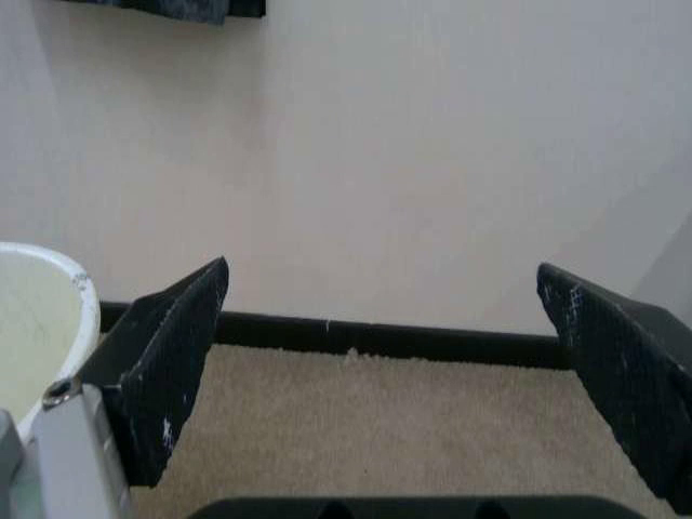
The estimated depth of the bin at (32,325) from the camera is 30.6 cm.
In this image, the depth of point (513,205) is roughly 52.3 cm.
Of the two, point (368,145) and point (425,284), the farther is point (425,284).
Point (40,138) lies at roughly 50.6 cm from the camera.
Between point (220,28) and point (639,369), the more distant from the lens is point (220,28).
